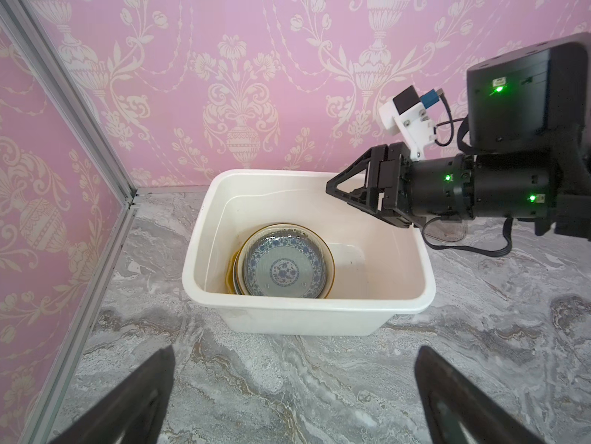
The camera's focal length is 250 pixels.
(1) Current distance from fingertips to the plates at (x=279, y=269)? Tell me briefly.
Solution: About 14.7 inches straight-line.
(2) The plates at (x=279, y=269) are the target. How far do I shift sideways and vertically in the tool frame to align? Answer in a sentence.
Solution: The gripper should go 0.9 inches to the left and 7.9 inches down.
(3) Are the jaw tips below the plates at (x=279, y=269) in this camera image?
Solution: Yes.
